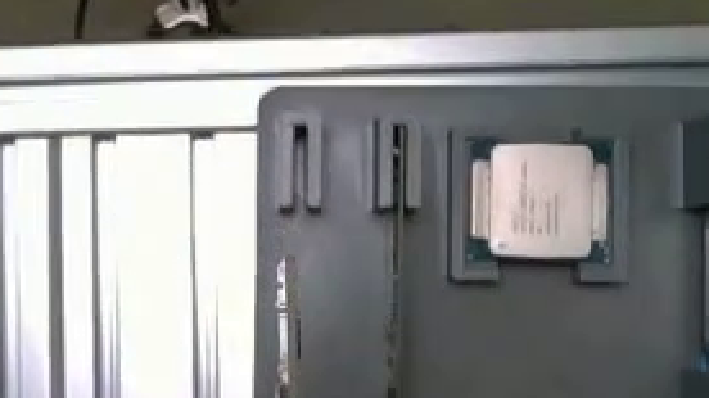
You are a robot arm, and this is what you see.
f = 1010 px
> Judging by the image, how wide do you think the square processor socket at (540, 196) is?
Roughly 5.0 cm.
